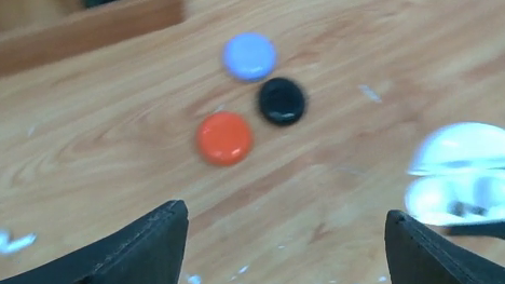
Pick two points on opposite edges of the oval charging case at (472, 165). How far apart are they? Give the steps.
Actual span ≈ 4.2 cm
Edges: (472, 122), (472, 224)
Span in the image = 224 - 122 = 102 px
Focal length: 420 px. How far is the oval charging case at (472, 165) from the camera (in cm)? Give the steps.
Distance from the camera = focal length · actual span / span in the image = 420 · 4.2 / 102 = 17.3 cm
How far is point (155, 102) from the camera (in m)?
0.39
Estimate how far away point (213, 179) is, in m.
0.38
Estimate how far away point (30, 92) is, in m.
0.37
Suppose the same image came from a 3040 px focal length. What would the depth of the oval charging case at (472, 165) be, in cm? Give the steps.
Distance from the camera = focal length · actual span / span in the image = 3040 · 4.2 / 102 = 125.2 cm
